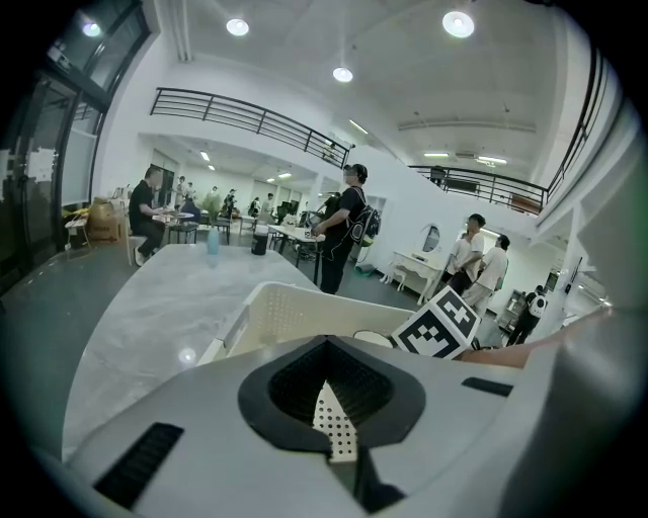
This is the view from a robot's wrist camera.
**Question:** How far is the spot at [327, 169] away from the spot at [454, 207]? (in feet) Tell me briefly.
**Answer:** Close to 12.0 ft.

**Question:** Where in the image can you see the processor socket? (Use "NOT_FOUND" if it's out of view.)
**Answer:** NOT_FOUND

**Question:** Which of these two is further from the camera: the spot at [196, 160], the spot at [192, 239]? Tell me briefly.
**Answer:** The spot at [196, 160] lies farther out.

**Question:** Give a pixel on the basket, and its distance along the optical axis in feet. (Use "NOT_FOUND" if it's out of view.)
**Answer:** [273, 315], 1.0 ft

